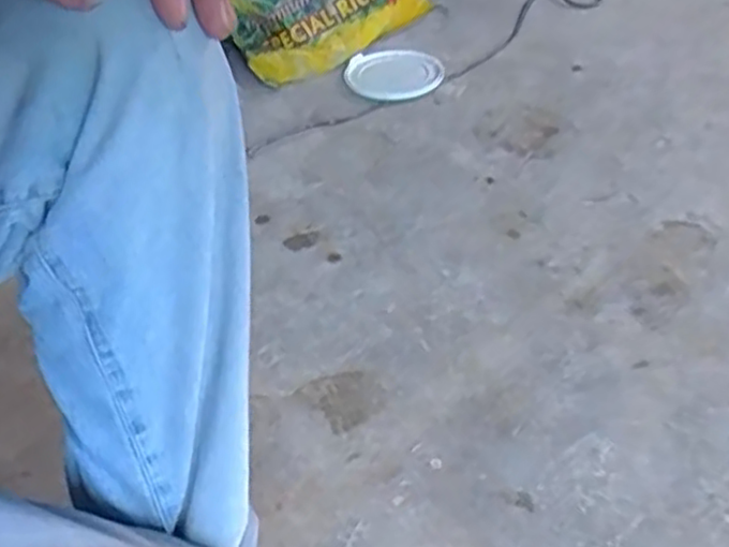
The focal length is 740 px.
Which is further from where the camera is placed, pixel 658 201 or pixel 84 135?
pixel 658 201

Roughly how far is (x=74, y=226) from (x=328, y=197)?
27.50 inches

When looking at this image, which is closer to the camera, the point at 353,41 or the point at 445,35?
the point at 353,41

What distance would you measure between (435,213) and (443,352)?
0.859ft

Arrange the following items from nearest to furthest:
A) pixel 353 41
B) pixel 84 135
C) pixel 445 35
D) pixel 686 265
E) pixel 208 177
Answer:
pixel 84 135 < pixel 208 177 < pixel 686 265 < pixel 353 41 < pixel 445 35

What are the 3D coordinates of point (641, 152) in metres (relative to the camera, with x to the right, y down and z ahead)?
(0.395, -0.172, 1.077)

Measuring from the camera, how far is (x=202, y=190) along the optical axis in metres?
0.401

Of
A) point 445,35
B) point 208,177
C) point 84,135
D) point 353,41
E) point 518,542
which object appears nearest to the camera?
point 84,135

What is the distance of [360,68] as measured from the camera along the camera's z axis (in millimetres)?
1292

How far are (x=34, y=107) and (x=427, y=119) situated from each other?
919 mm

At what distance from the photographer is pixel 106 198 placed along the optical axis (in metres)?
0.374

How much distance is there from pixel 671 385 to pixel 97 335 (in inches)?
24.90

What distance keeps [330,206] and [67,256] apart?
0.685 meters

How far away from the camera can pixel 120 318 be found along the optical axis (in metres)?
0.408

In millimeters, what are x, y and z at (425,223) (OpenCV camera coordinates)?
(84, -69, 1037)

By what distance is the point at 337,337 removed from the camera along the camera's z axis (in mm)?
881

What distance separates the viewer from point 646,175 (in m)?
1.035

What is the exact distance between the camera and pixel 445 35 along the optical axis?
57.42 inches

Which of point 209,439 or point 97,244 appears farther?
point 209,439

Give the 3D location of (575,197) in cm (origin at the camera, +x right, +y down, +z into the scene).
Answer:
(28.5, -10.2, 101.9)

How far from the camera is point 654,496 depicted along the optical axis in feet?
2.362

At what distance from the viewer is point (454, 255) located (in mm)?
980

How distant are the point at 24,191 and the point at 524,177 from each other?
81.6cm
